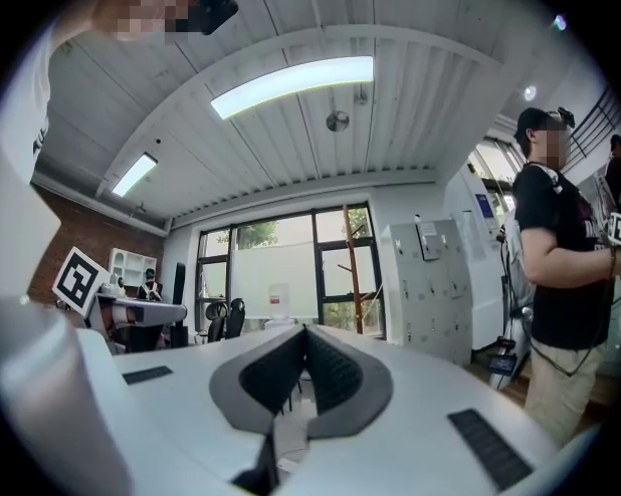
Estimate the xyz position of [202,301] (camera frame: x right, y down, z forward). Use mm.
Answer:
(-2237, 1114, 2633)

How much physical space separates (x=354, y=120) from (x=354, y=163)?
69.4 centimetres

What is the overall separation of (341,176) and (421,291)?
196.7cm

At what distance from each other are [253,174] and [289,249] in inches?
52.98

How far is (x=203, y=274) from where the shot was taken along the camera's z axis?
9.186ft

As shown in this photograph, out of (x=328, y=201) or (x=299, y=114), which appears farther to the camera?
(x=328, y=201)

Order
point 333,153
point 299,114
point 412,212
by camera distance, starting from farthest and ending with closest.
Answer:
1. point 412,212
2. point 333,153
3. point 299,114

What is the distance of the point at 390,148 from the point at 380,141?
220 mm

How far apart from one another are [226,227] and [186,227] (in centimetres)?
102.7

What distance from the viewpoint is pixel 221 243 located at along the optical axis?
2880 mm

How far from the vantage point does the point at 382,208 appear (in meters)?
2.154

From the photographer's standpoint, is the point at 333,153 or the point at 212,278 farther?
the point at 212,278

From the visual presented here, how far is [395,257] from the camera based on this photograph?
4.903 feet

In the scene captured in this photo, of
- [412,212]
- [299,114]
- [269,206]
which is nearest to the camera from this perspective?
[299,114]

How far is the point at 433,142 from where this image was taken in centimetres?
153.4

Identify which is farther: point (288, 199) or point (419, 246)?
point (288, 199)

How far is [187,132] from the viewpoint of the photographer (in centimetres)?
119.7

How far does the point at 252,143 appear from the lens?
1579mm

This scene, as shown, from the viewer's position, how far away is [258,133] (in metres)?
1.459

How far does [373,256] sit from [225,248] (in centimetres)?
275.4

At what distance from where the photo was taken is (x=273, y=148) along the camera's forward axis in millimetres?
1700

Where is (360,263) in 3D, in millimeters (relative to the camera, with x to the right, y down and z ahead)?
(768, 240, 2261)

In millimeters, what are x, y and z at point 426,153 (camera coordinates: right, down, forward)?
(1767, -1446, 1748)
